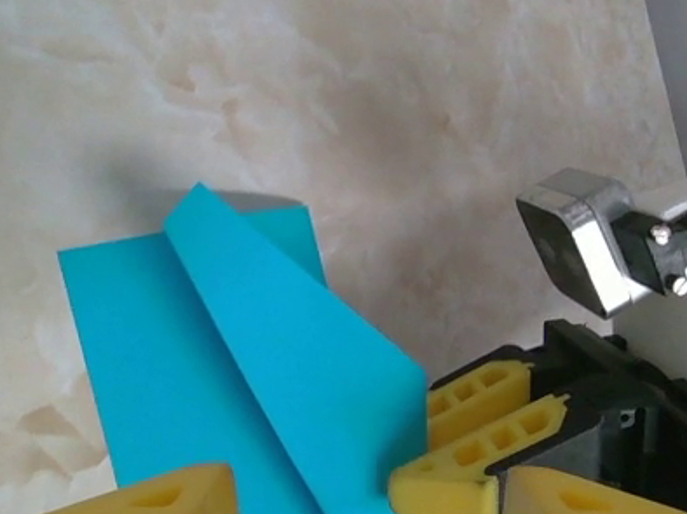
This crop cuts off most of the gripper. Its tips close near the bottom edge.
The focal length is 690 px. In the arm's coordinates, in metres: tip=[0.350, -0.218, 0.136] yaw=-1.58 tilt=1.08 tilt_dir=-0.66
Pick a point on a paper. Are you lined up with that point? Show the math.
Paper: at (176, 401)
Where the gripper would land if it went straight down: (6, 487)
Gap right in the picture ≈ 0.044 m
Gap up in the picture ≈ 0.025 m
Picture right, in the arm's axes = (cos(yaw), sin(yaw)) = (cos(-1.58), sin(-1.58)) = (-0.009, -1.000)
Picture up, in the arm's axes = (-sin(yaw), cos(yaw)) = (1.000, -0.009)
Move = gap right · picture right + gap up · picture up = 0.044 · (-0.009, -1.000) + 0.025 · (1.000, -0.009) = (0.025, -0.044) m
New position = tip + move = (0.350, -0.218) + (0.025, -0.044) = (0.375, -0.262) m
Length of the move = √(0.025² + (-0.044)²) = 0.051 m
Lined up (within 0.02 m)? 0.051 ≥ 0.02, so no
